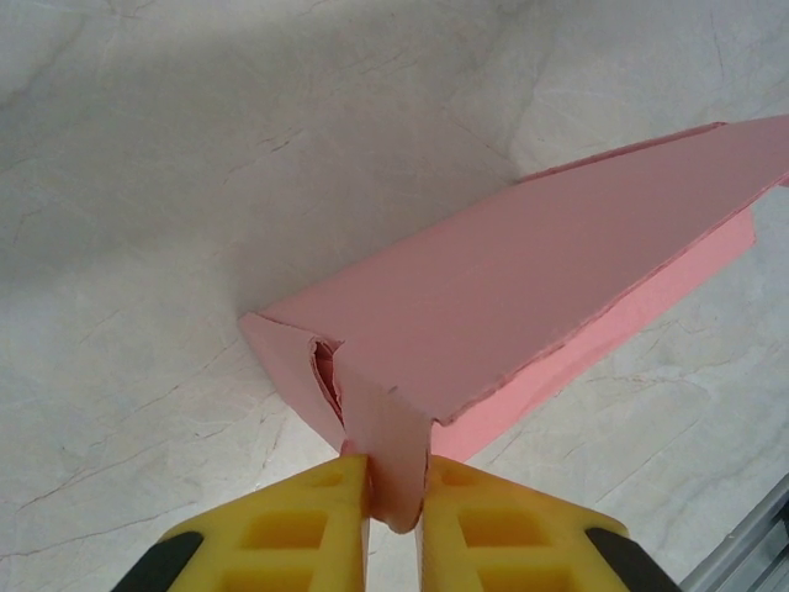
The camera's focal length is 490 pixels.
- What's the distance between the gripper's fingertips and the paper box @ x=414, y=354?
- about 0.027 m
